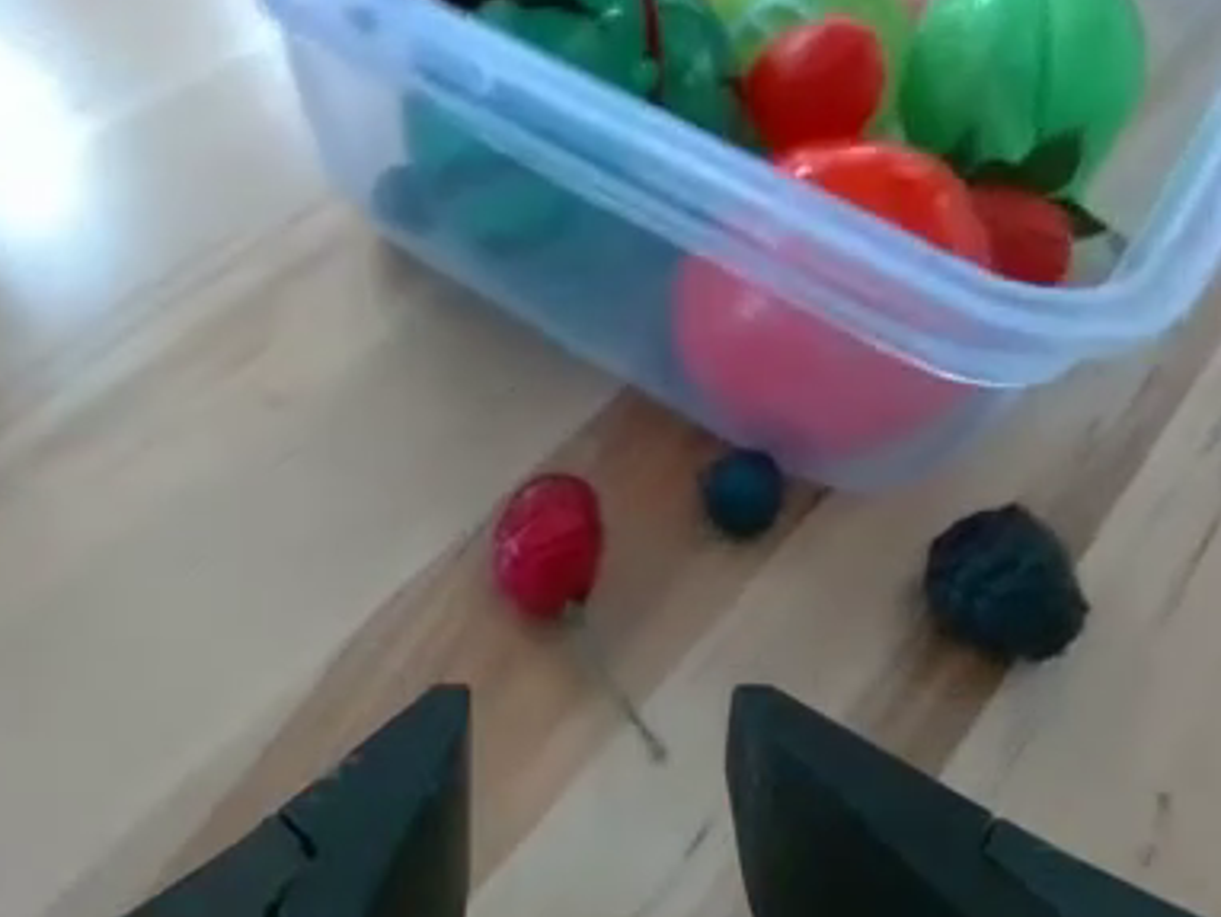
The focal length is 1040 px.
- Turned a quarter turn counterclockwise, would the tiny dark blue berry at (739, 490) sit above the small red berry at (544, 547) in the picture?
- Yes.
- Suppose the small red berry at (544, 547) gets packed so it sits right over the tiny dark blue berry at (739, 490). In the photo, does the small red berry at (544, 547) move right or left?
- Right.
